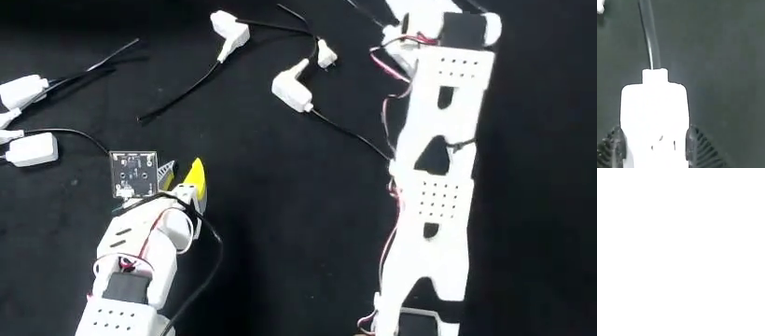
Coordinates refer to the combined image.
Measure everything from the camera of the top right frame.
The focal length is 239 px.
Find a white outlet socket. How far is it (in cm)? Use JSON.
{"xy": [654, 112], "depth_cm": 12.2}
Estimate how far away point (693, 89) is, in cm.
24.4
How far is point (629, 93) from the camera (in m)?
0.13
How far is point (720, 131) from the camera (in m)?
0.26
